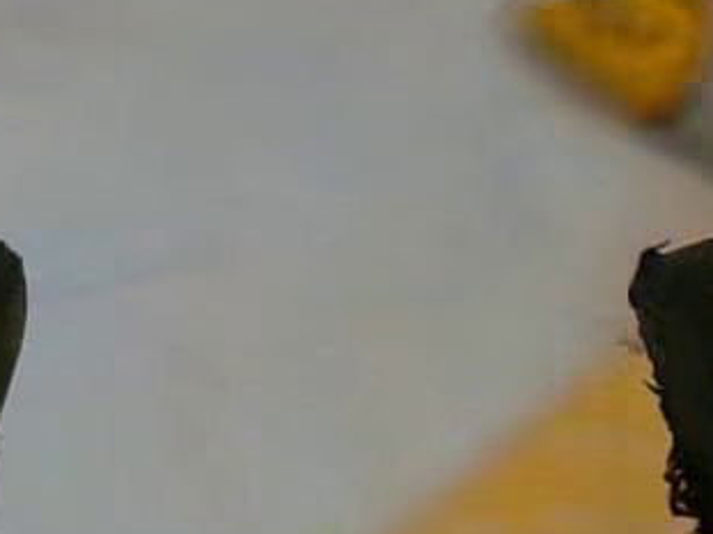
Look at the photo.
Question: What's the 3D distance point (x=166, y=214) to point (x=691, y=65)?
Answer: Around 203 mm

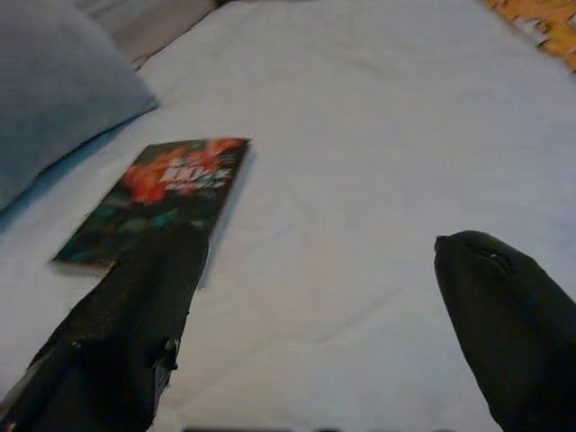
Question: What's the 3D distance the book at (x=157, y=198) to point (x=112, y=220)?
Answer: Around 48 mm

